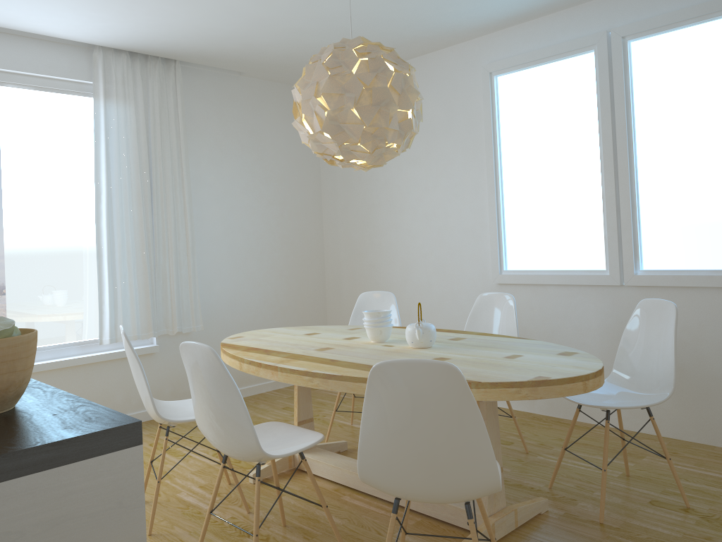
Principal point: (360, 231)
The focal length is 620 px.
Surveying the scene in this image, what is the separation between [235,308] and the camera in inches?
204

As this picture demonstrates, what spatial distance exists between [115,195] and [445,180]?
96.1 inches

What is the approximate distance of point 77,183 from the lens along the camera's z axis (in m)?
4.42

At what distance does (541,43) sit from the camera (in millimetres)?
4227

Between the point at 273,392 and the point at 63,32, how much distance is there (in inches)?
125

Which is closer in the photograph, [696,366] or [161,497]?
[161,497]

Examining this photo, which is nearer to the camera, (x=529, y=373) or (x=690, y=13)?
(x=529, y=373)

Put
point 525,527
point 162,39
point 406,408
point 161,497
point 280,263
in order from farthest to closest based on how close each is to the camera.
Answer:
point 280,263, point 162,39, point 161,497, point 525,527, point 406,408

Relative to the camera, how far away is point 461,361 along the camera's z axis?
2567mm

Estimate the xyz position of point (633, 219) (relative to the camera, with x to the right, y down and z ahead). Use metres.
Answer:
(1.65, -0.08, 3.78)

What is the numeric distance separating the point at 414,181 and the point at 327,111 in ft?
7.81

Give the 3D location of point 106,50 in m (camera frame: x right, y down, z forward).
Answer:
(-1.82, -1.30, 4.47)

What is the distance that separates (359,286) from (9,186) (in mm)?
2820

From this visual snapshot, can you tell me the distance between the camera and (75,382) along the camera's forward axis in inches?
168

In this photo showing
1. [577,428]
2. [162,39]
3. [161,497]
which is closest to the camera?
[161,497]

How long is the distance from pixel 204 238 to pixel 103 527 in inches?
162

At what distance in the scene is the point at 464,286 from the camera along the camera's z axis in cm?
473

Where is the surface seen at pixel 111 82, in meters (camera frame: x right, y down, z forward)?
(-1.79, -1.07, 4.48)

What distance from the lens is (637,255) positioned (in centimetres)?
377

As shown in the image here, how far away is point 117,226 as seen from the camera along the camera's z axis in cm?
442

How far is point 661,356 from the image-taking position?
288 centimetres

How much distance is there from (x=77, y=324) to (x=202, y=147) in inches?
64.7
